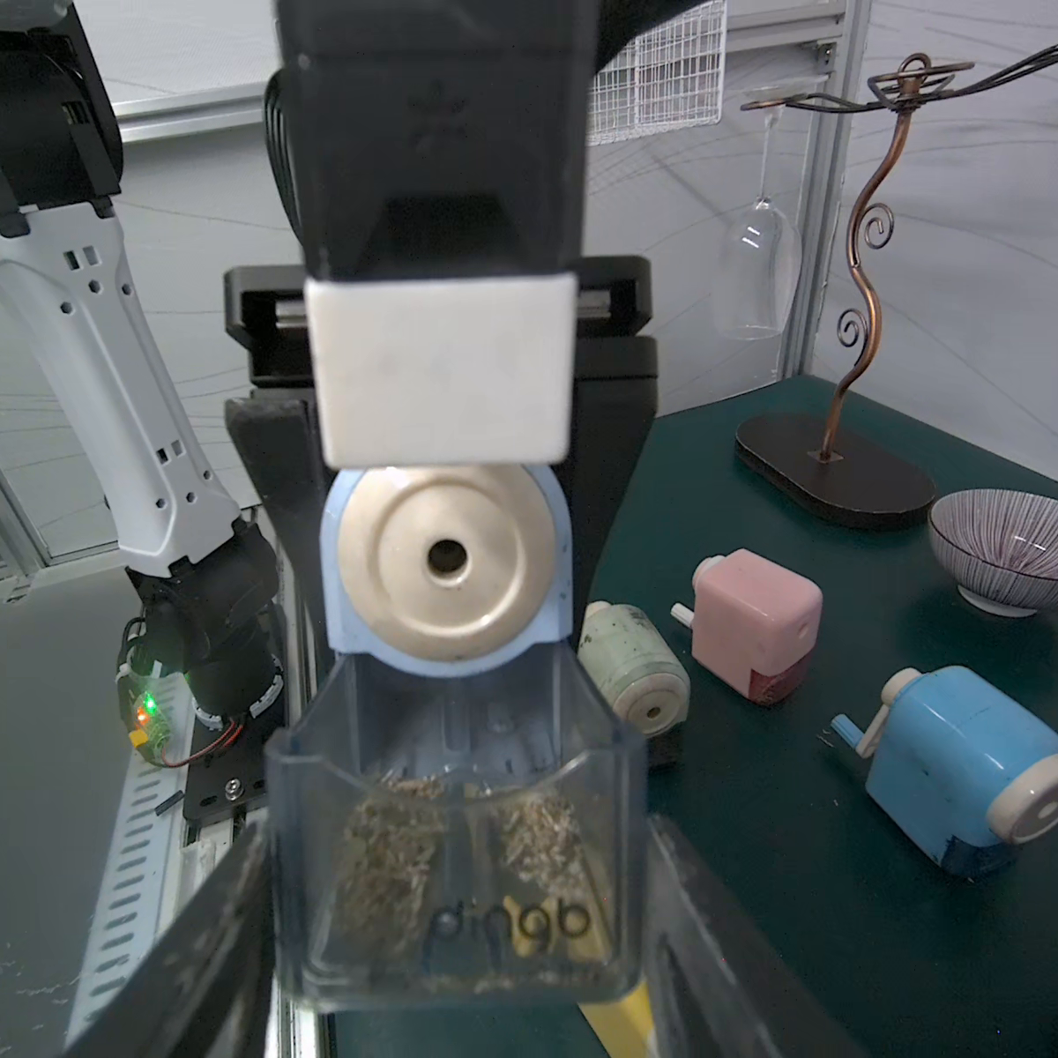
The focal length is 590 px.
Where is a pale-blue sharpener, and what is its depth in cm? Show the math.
Position in the image: (979, 780)
Endpoints: (894, 819), (1018, 703)
Size in pixels = sqrt((1018 - 894)^2 + (819 - 703)^2) = 170 px
True size ≈ 8.8 cm
Depth = focal length * true size / size in pixels = 590 * 8.8 / 170 = 30.5 cm
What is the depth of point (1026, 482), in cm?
57.7
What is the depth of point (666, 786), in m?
0.381
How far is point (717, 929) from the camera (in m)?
0.073
